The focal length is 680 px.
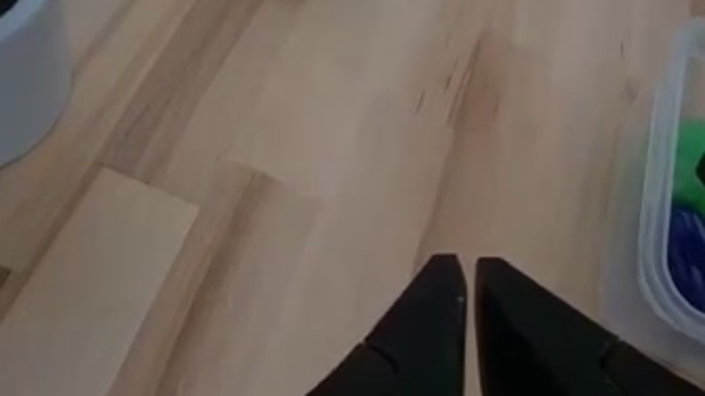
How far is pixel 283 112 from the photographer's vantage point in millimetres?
314

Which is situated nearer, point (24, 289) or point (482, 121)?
point (24, 289)

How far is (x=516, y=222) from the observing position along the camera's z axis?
0.325 meters

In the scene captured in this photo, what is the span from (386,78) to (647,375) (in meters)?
0.284

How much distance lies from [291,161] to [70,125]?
0.091 m

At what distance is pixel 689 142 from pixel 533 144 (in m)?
0.075

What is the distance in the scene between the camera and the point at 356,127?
0.322 m

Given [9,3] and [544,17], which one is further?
[544,17]

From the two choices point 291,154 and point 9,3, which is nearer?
point 9,3

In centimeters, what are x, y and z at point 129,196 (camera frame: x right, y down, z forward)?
(-8.8, -0.1, 27.9)

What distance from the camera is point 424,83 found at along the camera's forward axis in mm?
344

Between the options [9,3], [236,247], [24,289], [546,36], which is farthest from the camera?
[546,36]

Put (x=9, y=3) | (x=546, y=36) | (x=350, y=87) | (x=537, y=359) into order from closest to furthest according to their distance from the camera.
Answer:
(x=537, y=359), (x=9, y=3), (x=350, y=87), (x=546, y=36)

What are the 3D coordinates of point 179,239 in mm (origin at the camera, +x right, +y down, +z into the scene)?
(-68, 16, 278)

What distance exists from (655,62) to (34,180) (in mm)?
343

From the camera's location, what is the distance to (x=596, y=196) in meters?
0.345

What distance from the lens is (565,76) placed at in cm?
37.5

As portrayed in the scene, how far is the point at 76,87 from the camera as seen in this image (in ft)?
0.959

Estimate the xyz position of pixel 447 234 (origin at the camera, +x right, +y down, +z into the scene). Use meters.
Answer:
(0.044, 0.017, 0.312)

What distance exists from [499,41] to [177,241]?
207mm

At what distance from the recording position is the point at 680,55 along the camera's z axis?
31.2cm

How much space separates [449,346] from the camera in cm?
7.4

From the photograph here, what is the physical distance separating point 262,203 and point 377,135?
67 mm
